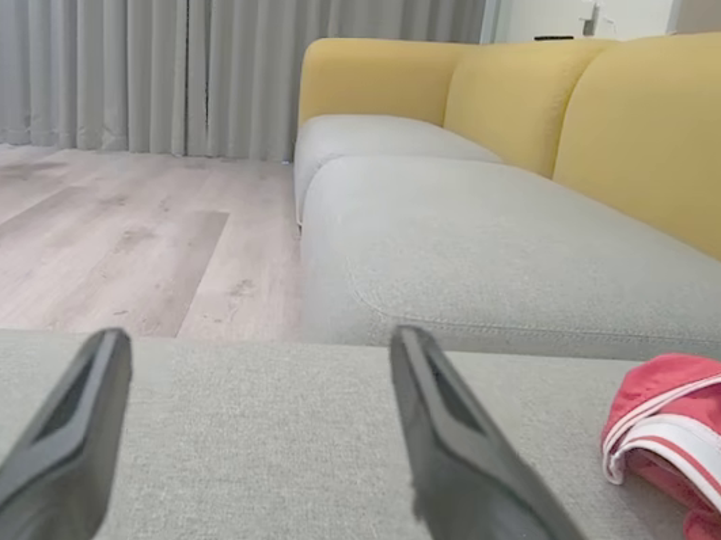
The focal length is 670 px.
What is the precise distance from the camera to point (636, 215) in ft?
4.37

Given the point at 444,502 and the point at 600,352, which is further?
the point at 600,352

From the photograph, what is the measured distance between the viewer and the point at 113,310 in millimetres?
1441

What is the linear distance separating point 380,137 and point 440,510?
2.01 m

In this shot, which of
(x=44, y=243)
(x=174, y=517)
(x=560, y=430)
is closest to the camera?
(x=174, y=517)

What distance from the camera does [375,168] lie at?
1.40 metres

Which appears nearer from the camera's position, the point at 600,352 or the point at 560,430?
the point at 560,430

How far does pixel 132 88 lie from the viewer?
353.8 cm

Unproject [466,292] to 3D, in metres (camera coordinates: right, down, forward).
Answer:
(0.110, 0.025, 0.739)

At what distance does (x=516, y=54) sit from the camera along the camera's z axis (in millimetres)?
2141

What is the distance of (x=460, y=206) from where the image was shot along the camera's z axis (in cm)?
107.9

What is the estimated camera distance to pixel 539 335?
70.0 centimetres

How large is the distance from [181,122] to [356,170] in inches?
97.50

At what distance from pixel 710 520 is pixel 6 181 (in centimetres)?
286.1

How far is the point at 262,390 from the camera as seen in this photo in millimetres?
409

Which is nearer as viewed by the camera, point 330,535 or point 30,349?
point 330,535

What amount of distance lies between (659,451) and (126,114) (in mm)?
3700

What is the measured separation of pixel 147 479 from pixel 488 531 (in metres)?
0.27

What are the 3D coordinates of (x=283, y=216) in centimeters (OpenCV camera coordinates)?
(-28.9, -19.7, 244.2)

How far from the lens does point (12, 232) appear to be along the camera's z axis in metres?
1.94

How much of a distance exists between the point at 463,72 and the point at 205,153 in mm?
1613

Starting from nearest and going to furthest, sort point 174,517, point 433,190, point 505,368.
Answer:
1. point 174,517
2. point 505,368
3. point 433,190

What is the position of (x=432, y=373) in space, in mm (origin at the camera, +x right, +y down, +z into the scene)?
(10, 15, 98)
